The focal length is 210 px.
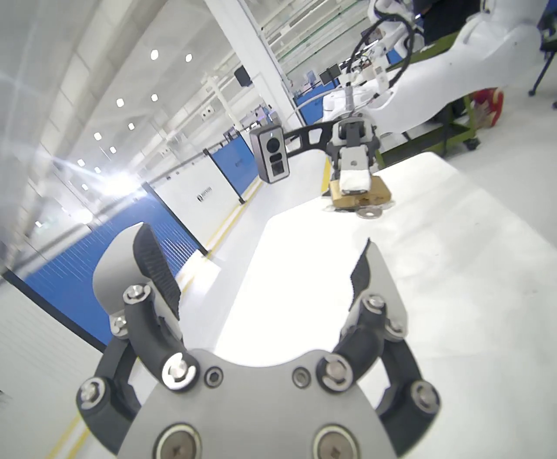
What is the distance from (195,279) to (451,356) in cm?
238.4

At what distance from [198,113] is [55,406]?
563.5cm

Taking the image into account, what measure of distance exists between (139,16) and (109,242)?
4369mm

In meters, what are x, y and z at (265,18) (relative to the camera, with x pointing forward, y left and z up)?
(4.275, -0.045, 4.670)

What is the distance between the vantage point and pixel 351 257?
0.452 metres

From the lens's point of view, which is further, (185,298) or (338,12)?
(338,12)

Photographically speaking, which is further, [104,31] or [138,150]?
[138,150]

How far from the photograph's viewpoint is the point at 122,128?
4.680 meters

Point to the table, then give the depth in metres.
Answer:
(435,282), 0.309 metres

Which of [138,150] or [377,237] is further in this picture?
[138,150]

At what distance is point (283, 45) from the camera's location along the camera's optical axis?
4662 millimetres

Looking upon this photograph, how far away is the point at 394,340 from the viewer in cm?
7.5

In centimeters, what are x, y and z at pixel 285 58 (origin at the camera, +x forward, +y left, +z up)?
(488.4, -53.6, 421.0)

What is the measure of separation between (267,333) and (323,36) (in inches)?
246.86

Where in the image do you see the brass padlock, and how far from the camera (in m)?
(379, 190), 0.165 m

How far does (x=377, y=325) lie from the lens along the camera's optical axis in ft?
0.242

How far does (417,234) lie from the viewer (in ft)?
1.312

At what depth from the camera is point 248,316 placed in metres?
0.483

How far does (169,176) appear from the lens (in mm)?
2700
